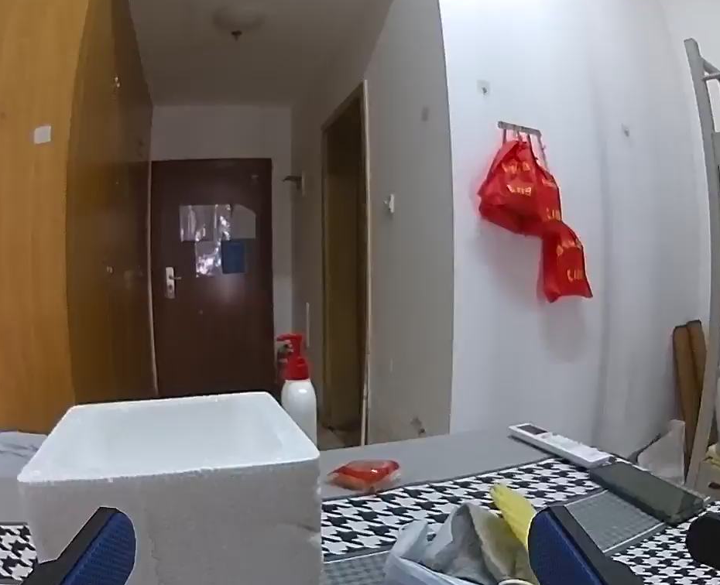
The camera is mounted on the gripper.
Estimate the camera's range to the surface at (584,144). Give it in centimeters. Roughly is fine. about 181cm
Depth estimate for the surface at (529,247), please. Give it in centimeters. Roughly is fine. about 171cm
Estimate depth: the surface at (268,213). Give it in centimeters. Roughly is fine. about 402cm
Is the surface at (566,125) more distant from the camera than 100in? no
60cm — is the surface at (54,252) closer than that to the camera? no
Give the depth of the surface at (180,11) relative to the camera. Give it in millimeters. about 2241mm
